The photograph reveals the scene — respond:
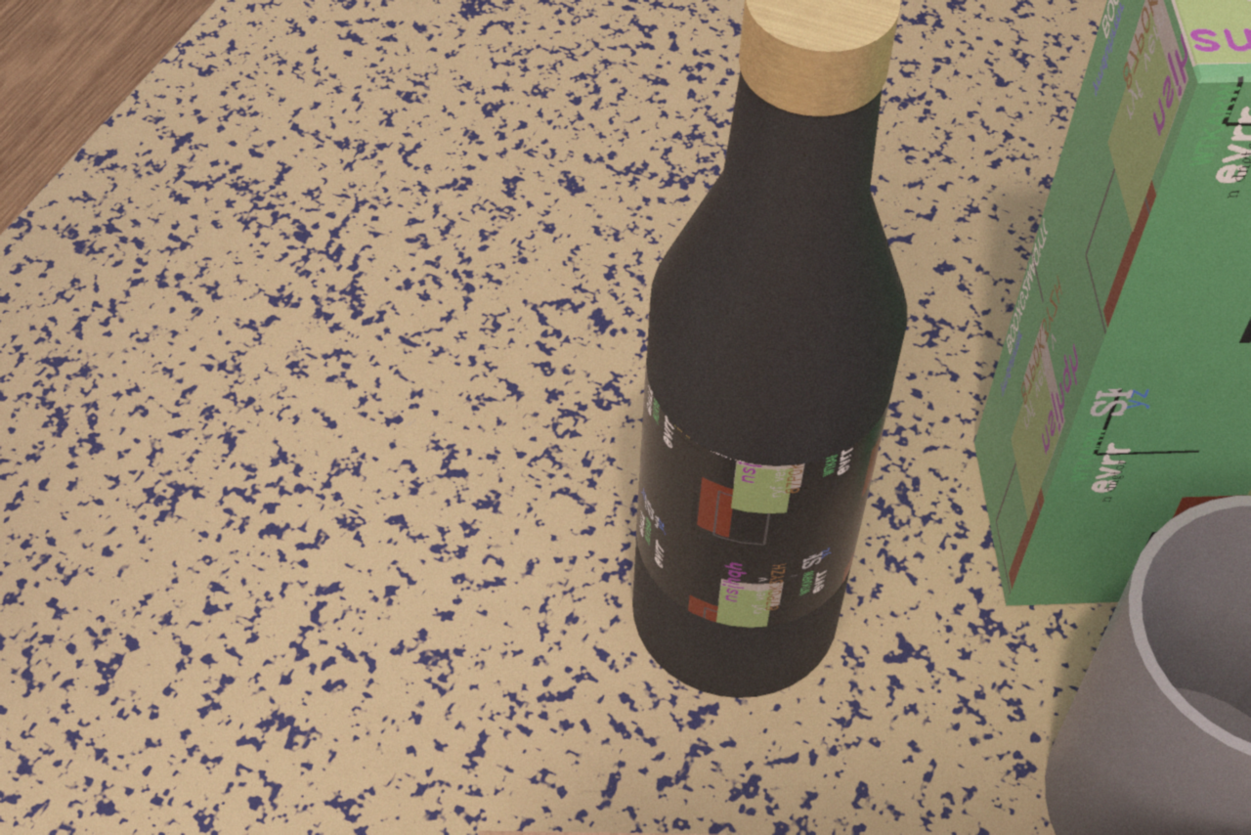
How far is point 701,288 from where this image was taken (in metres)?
0.423

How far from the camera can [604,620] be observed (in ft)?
1.818

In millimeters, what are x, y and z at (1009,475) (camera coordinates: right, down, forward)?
(110, 17, 552)

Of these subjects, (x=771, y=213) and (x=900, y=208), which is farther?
(x=900, y=208)

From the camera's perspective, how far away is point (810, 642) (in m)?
0.528

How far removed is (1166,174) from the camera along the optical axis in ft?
1.353

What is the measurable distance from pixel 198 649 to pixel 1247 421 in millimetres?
292

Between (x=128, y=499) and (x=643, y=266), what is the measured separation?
18.1 centimetres

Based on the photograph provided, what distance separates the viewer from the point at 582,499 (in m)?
0.579

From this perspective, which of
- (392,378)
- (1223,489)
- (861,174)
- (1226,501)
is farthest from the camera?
(392,378)

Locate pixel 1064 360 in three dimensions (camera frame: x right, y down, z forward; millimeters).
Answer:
(112, -15, 492)

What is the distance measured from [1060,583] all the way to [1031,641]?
0.063 ft

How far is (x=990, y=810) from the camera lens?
0.523 m

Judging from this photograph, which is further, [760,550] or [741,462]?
[760,550]

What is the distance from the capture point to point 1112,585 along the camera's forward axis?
1.815 feet

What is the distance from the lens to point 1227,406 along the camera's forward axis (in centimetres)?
48.4

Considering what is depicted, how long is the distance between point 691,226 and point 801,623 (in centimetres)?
13.3

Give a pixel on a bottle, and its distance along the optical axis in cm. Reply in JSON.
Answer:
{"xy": [770, 363], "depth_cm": 42.3}
